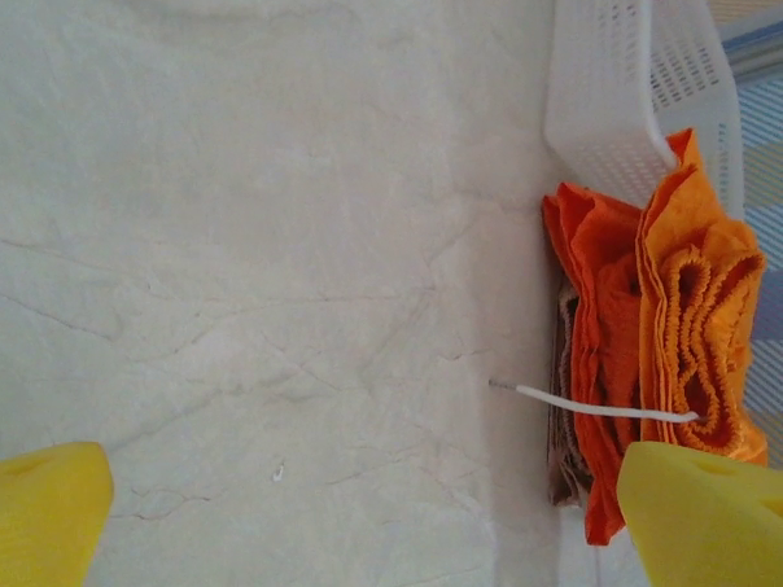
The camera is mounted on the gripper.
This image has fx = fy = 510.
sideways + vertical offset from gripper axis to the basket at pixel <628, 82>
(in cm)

Right by 21.1 cm / up by 3.7 cm

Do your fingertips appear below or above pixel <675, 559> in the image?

Above

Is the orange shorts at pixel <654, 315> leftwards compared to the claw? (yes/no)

No

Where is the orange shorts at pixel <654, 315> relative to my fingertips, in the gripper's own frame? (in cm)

Right by 21.6 cm / down by 11.6 cm / forward by 25.4 cm

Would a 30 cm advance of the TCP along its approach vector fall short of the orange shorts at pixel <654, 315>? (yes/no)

No

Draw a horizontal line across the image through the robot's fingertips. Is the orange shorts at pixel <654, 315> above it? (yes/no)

Yes

